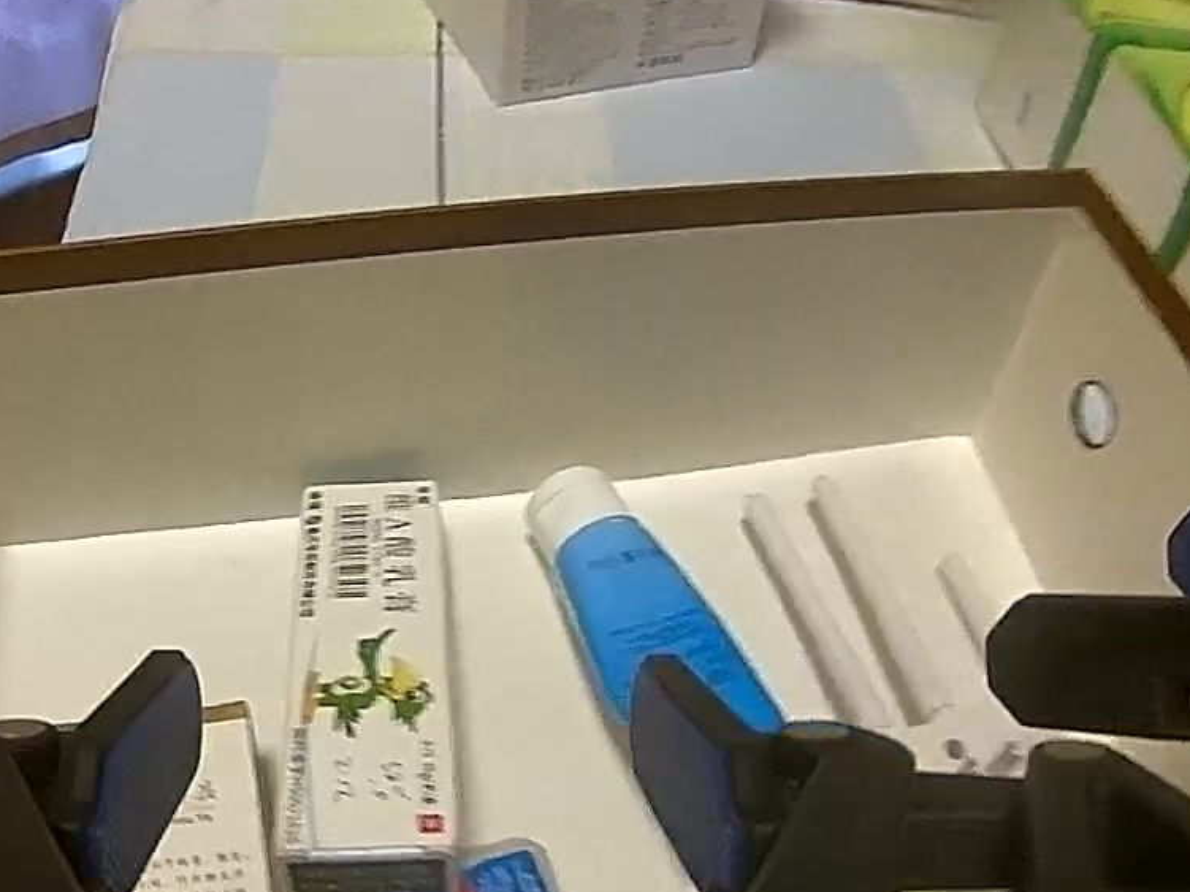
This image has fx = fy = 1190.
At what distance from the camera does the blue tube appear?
About 31.3 cm from the camera.
